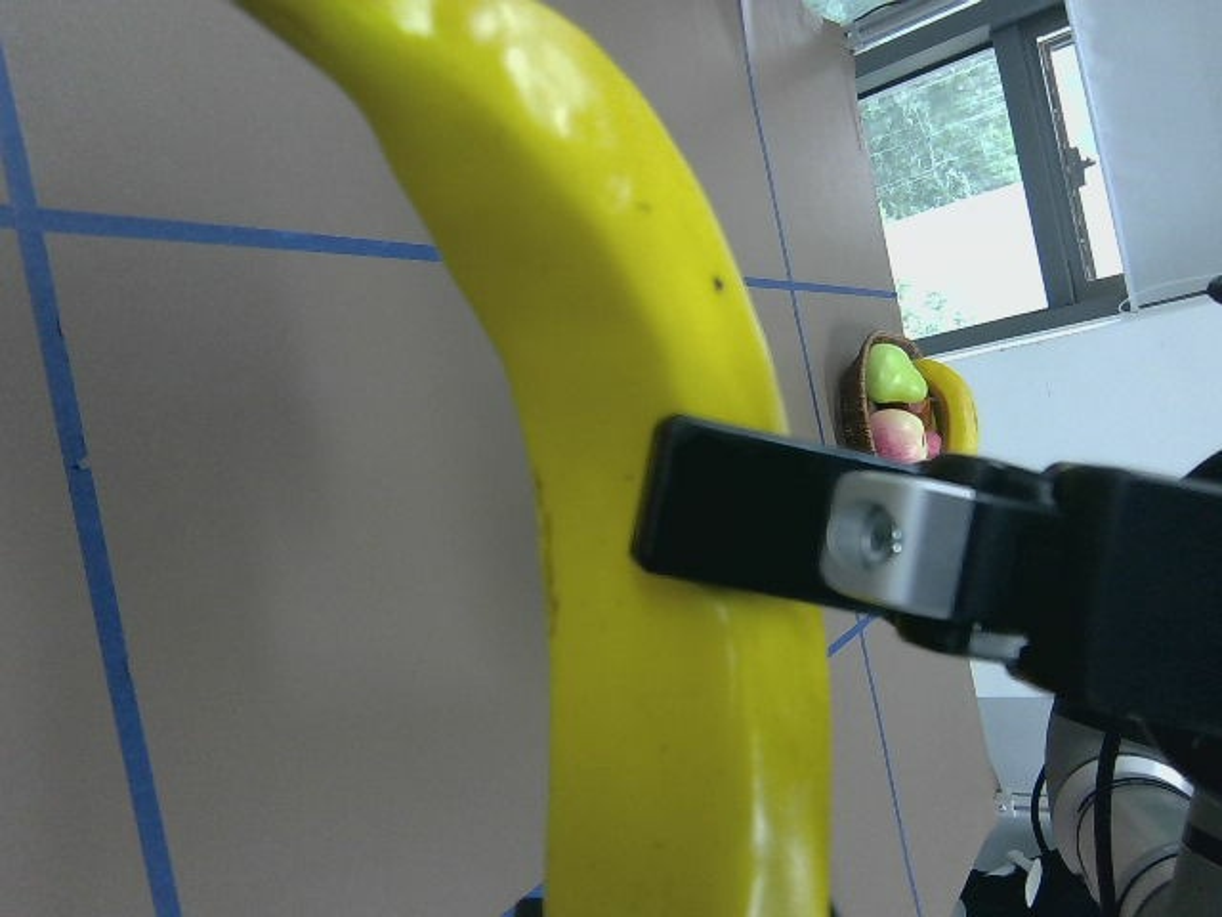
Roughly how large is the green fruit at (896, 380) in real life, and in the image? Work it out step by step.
Actual span ≈ 7.0 cm
Edge pixels: (896, 346), (896, 402)
Apparent span = 402 - 346 = 56 px
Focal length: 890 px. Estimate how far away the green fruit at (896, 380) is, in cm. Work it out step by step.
Distance = focal length · actual span / apparent span = 890 · 7.0 / 56 = 111.2 cm
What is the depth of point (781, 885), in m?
0.140
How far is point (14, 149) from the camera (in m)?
0.361
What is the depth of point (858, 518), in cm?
11.3
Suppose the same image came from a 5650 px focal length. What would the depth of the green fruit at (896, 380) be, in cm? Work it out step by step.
Distance = focal length · actual span / apparent span = 5650 · 7.0 / 56 = 706.2 cm
